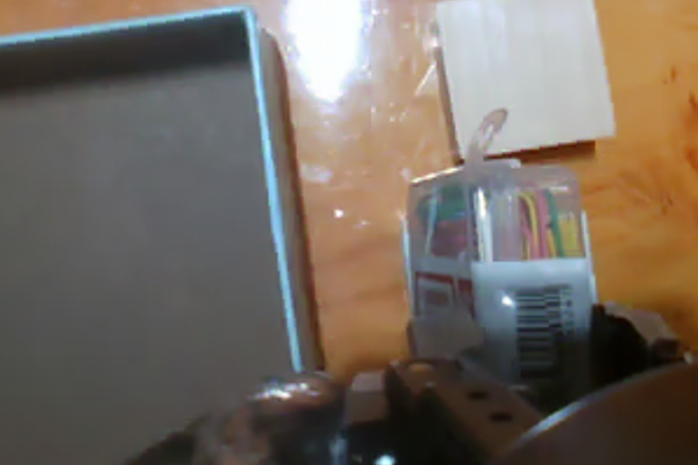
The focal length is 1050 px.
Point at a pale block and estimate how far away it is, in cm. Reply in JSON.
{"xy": [517, 36], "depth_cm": 32.4}
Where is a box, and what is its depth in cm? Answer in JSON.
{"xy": [31, 185], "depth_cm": 35.1}
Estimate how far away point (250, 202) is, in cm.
35.3
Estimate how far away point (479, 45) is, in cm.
32.3
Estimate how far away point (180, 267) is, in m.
0.35
